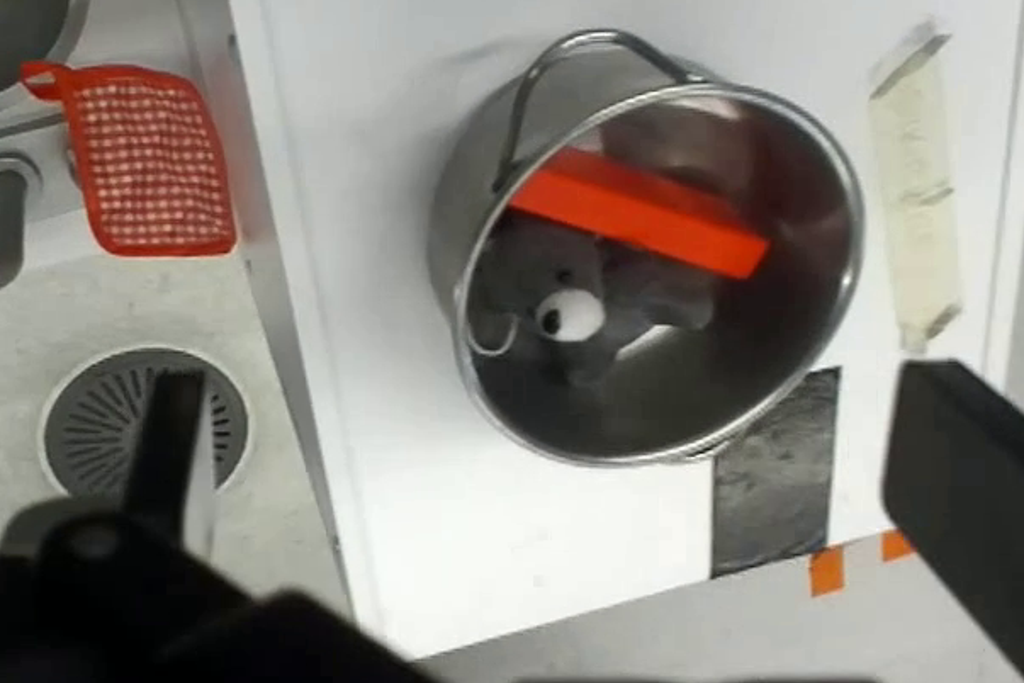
Measured across, the pot comes to one hundred twenty-four millimetres.
The camera is separated from the pot by three hundred twenty-four millimetres.
